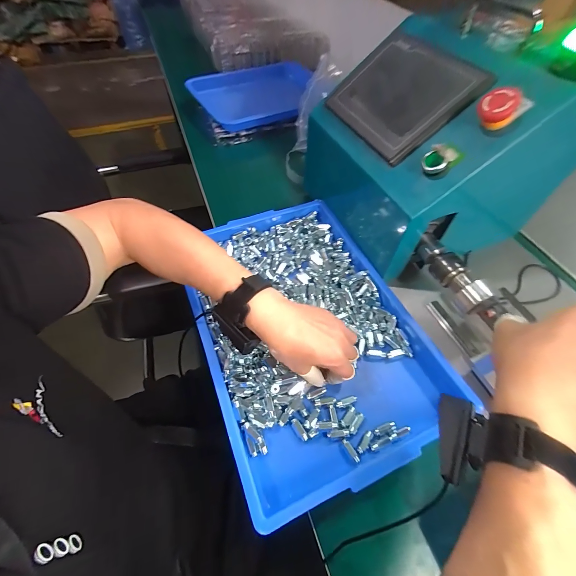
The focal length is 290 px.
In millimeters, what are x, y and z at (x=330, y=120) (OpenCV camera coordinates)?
(69, -274, 472)

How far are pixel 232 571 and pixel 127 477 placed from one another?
0.259 meters

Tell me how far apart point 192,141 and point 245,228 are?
0.573m

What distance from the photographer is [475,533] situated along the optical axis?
0.643 feet

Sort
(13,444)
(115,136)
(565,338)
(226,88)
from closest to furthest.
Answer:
(13,444) < (565,338) < (226,88) < (115,136)

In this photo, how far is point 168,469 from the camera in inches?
15.87

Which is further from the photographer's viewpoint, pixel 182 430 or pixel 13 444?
pixel 182 430

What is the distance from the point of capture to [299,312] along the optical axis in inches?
13.46

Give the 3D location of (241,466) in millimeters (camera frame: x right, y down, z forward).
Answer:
(-50, 193, 313)

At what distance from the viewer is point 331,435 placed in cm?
35.6

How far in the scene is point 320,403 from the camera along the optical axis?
38.1 cm

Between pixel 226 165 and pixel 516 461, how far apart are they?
3.209ft

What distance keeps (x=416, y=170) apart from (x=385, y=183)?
1.55 inches

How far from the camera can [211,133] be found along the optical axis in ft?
2.545

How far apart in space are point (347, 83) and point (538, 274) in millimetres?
450

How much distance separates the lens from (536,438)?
8.02 inches

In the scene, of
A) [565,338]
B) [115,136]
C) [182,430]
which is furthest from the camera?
[115,136]

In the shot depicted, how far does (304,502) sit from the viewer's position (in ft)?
0.955

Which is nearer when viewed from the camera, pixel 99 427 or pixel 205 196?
pixel 99 427

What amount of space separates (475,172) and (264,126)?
2.012 ft

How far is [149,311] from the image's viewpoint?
2.474 ft

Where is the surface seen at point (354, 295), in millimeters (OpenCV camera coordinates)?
(103, 11, 452)

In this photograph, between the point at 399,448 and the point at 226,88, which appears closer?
the point at 399,448
